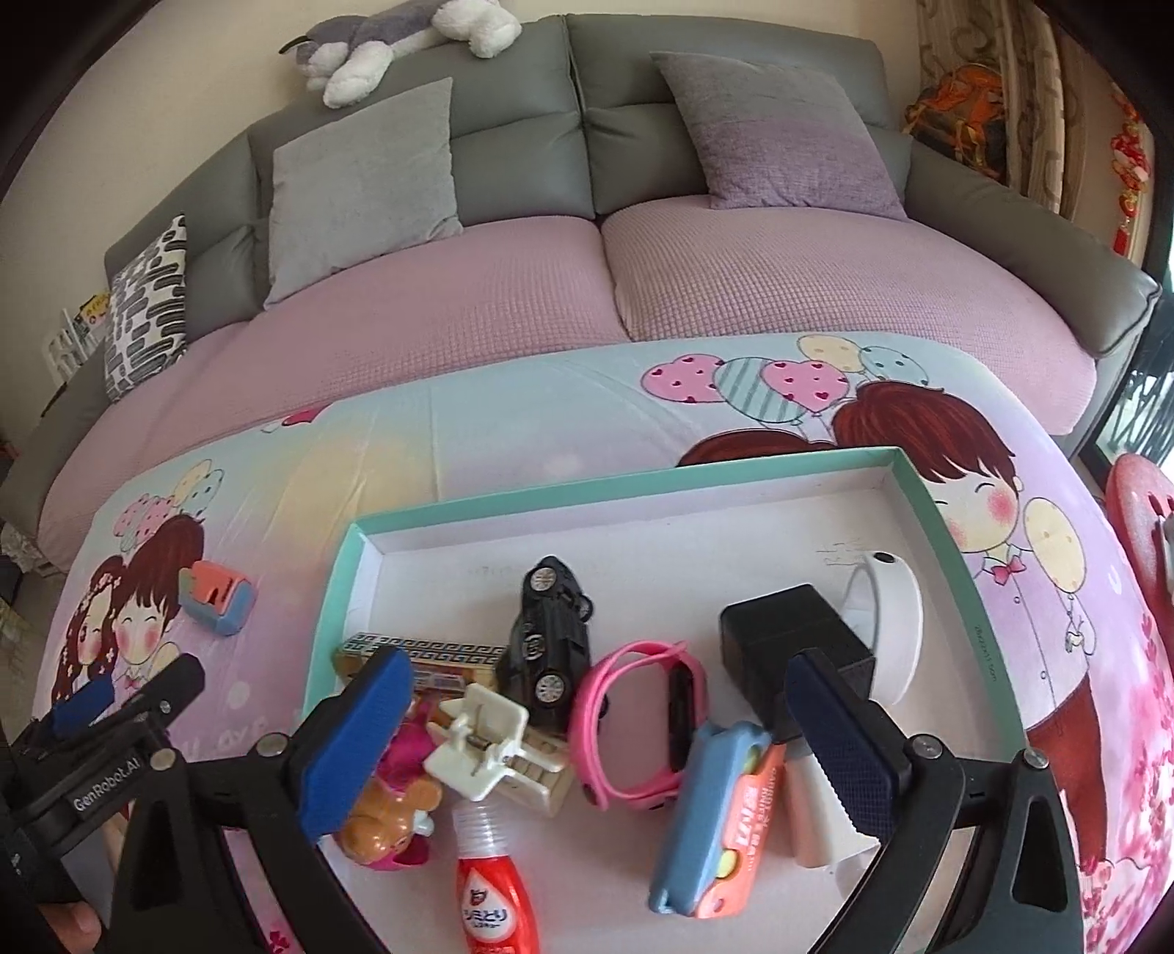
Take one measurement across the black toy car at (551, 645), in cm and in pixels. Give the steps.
True span: about 3.2 cm
Endpoints: (511, 633), (590, 657)
Span in pixels = sqrt((590 - 511)^2 + (657 - 633)^2) = 83 px
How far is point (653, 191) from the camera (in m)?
0.680
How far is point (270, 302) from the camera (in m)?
0.612
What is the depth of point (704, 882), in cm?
10.1
